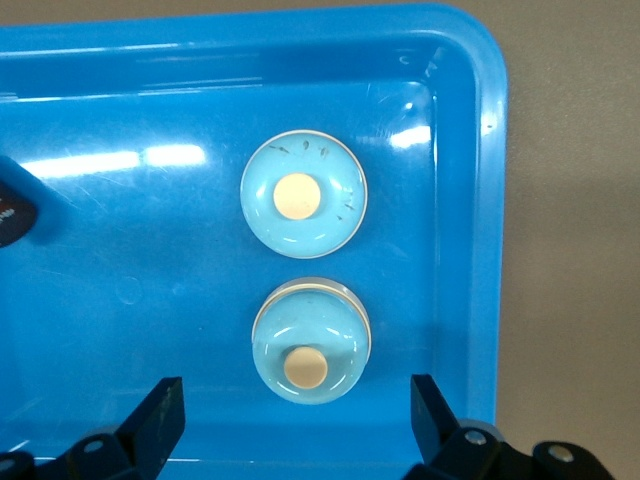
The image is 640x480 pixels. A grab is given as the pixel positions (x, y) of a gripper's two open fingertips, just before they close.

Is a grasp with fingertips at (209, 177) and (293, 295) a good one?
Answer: No

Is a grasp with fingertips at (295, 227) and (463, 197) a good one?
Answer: No

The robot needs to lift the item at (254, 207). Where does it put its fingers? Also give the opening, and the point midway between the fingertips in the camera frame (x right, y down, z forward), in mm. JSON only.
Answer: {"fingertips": [[276, 117], [332, 270]], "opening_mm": 80, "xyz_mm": [-8, -23, 193]}

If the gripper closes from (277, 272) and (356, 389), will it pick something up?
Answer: Yes

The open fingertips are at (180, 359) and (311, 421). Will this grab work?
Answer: No

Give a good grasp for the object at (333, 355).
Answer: [[233, 318], [392, 349]]

